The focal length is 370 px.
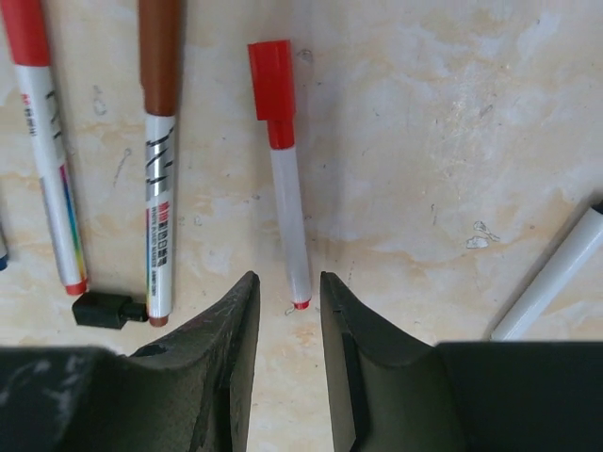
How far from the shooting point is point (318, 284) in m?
0.16

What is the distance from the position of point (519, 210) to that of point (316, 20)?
0.327ft

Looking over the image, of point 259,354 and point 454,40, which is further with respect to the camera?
point 259,354

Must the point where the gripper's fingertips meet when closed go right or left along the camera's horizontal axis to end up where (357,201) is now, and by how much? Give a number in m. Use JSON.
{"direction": "right", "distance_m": 0.025}

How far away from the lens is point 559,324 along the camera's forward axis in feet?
0.52

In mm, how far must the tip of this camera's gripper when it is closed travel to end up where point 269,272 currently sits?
17

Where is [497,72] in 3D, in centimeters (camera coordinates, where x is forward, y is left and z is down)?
(11.8, -6.3, -5.0)

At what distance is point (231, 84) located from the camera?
0.13 metres

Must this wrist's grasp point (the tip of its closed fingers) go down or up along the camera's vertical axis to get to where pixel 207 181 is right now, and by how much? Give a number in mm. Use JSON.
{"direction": "up", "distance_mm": 39}

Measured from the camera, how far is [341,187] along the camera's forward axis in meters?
0.14

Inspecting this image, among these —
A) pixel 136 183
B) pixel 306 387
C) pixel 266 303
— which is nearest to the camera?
pixel 136 183

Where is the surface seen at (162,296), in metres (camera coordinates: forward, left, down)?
(0.165, 0.062, 0.030)

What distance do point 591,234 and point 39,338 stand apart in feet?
0.87

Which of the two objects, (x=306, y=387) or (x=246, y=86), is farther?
(x=306, y=387)

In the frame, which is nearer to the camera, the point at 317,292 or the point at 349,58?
the point at 349,58

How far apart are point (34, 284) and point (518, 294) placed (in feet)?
0.74

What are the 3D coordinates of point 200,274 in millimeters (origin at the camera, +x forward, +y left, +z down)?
(168, 46, 21)

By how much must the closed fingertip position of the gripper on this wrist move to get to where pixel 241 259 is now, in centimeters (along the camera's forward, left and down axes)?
(1.2, 2.2, -0.7)

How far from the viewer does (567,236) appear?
13.8 centimetres

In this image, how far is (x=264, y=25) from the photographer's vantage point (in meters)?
0.12

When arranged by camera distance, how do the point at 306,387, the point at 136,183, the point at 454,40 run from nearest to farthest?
the point at 454,40, the point at 136,183, the point at 306,387

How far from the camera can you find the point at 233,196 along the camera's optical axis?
0.15 m

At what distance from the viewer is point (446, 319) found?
0.16 metres

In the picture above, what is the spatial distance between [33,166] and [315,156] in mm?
117

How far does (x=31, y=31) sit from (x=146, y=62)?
0.04 meters

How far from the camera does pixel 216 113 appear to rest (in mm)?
134

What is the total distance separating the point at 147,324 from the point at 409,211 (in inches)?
5.46
